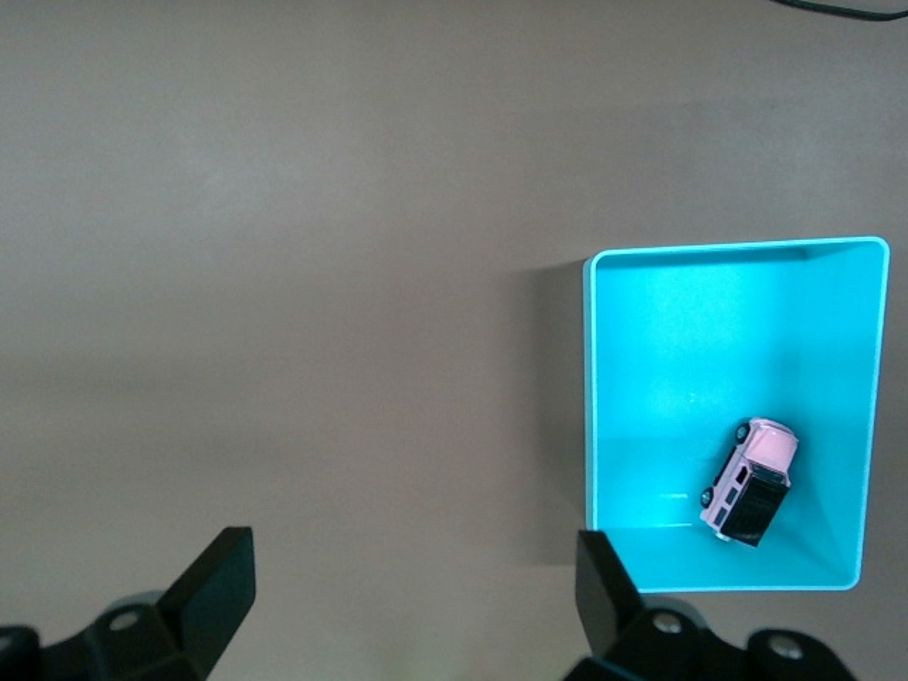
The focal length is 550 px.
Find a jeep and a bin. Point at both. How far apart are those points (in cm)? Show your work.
Jeep: at (749, 480), depth ≈ 53.6 cm
Bin: at (681, 339), depth ≈ 56.8 cm
Offset across the image ≈ 14.9 cm
Depth offset = 56.8 − 53.6 = 3.2 cm
Distance = √(offset across the image² + depth offset²) = √(14.9² + 3.2²) = 15.2 cm
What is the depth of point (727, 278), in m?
0.55
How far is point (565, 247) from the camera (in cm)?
55.6
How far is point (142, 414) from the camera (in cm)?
61.5
